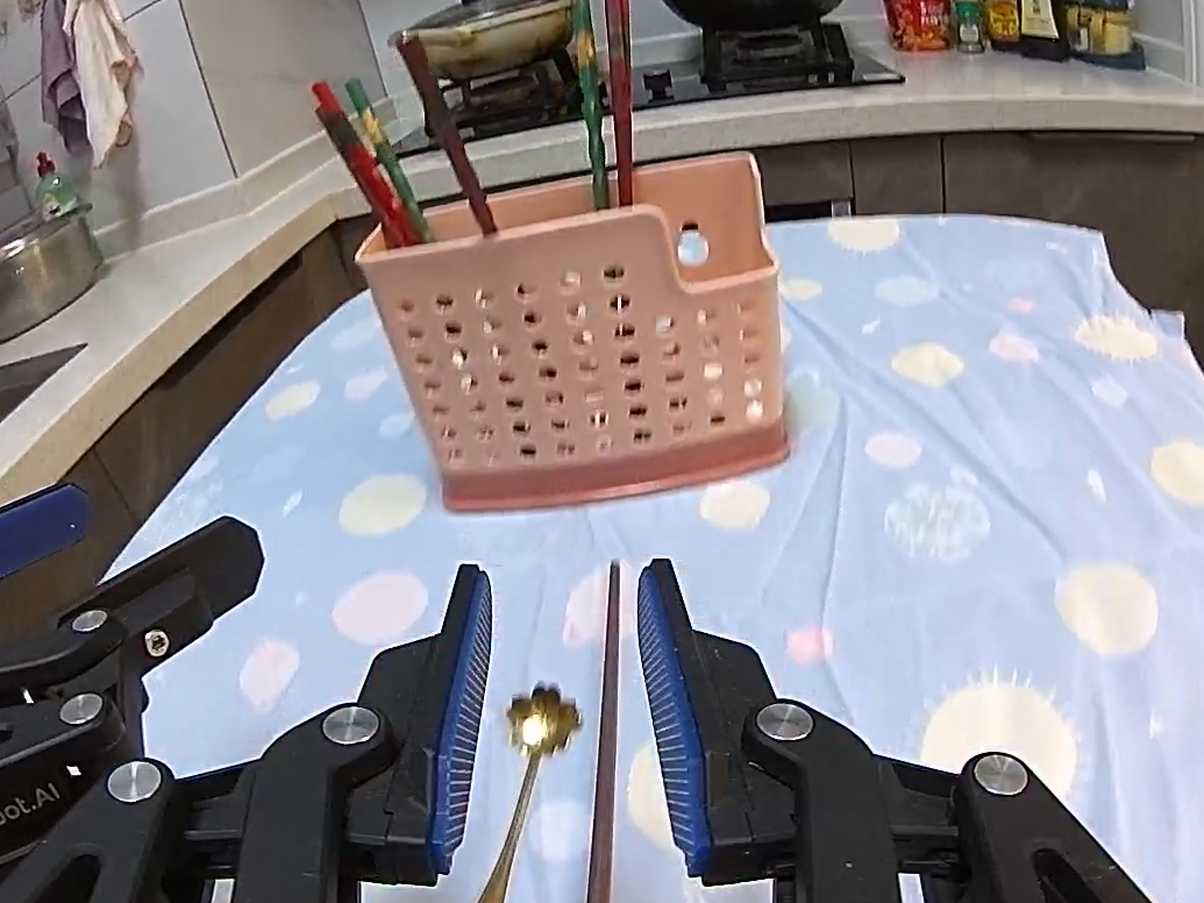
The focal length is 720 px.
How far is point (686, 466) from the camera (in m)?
0.355
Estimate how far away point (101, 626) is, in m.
0.098
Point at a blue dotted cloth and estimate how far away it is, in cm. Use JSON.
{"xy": [1083, 443], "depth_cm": 30.5}
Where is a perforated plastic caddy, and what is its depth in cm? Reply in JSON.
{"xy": [577, 374], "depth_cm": 32.6}
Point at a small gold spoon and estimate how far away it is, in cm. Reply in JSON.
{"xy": [519, 804], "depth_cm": 23.0}
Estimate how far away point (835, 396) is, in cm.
38.7
